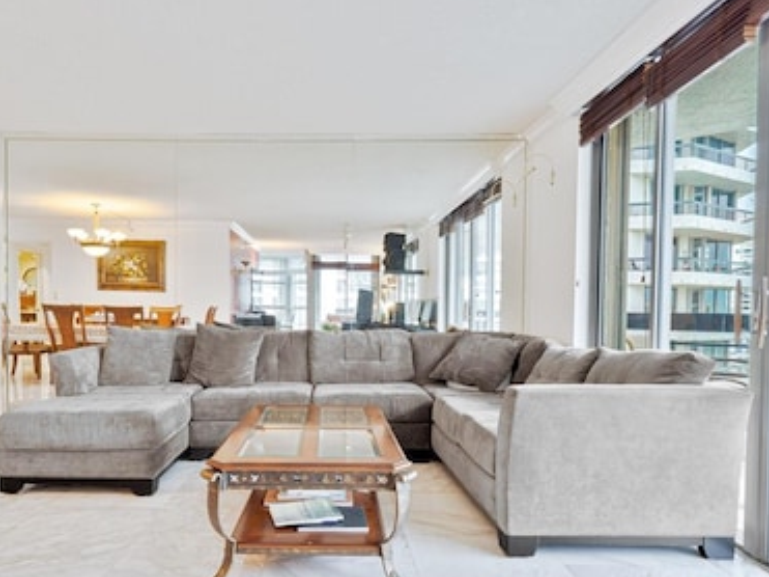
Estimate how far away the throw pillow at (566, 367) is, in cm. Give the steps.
Edges: (524, 382), (599, 351)
Physical size ≈ 43.1 cm
Size in the image = √((599 - 524)² + (382 - 351)²) = 81 px
Focal length ≈ 560 px
Depth = focal length · physical size / size in the image = 560 · 43.1 / 81 = 298.0 cm
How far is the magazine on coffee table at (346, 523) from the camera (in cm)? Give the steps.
Edges: (298, 527), (367, 527)
Physical size ≈ 26.5 cm
Size in the image = 367 - 298 = 69 px
Depth = focal length · physical size / size in the image = 560 · 26.5 / 69 = 215.1 cm
